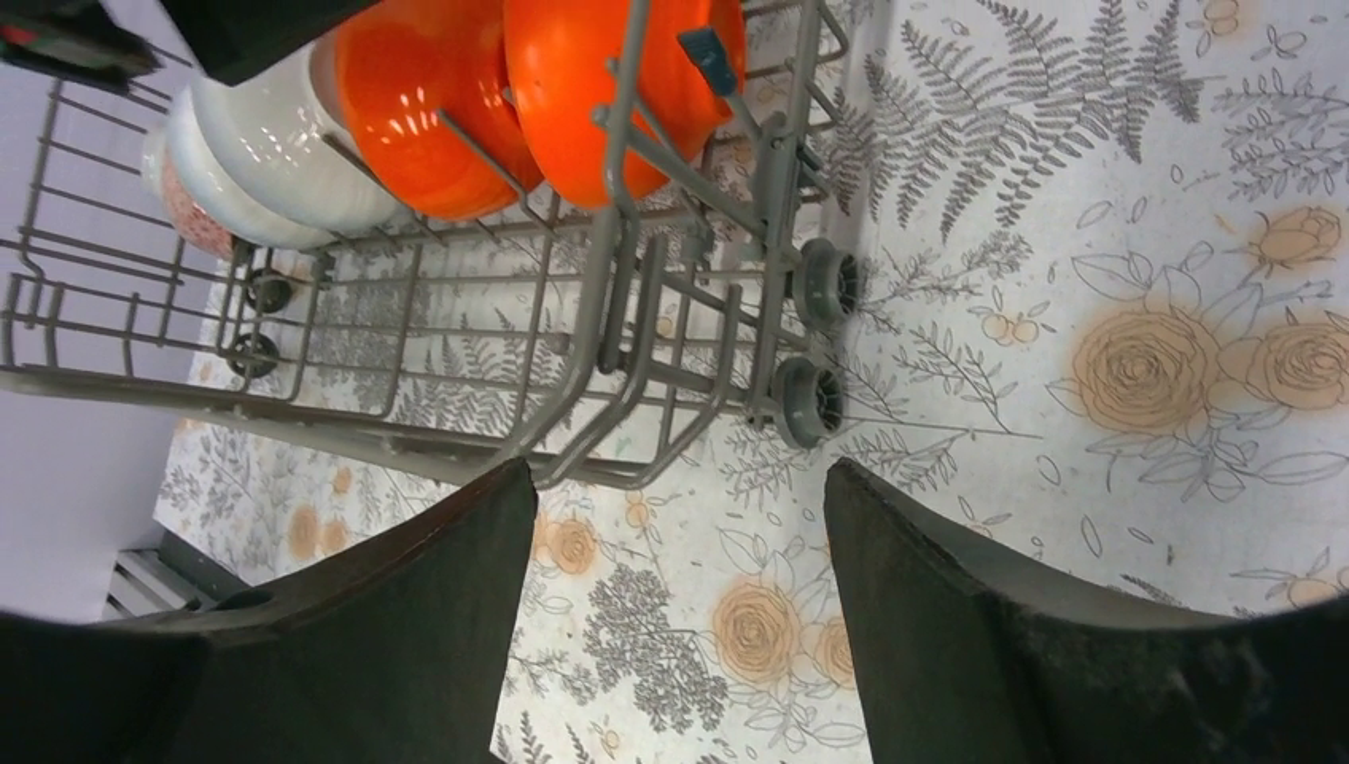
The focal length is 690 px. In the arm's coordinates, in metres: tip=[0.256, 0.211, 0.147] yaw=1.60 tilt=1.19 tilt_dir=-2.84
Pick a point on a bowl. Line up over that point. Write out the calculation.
Bowl: at (419, 46)
Where the gripper would land: (889, 506)
Gap right in the picture ≈ -0.129 m
Gap up in the picture ≈ 0.176 m
Picture right, in the arm's axes = (cos(yaw), sin(yaw)) = (cos(1.60), sin(1.60)) = (-0.029, 1.000)
Picture up, in the arm's axes = (-sin(yaw), cos(yaw)) = (-1.000, -0.029)
Move = gap right × picture right + gap up × picture up = -0.129 × (-0.029, 1.000) + 0.176 × (-1.000, -0.029) = (-0.172, -0.134) m
New position = tip + move = (0.256, 0.211) + (-0.172, -0.134) = (0.084, 0.077) m
Length of the move = √((-0.172)² + (-0.134)²) = 0.218 m
Lined up already (within 0.02 m)? 0.218 ≥ 0.02, so no
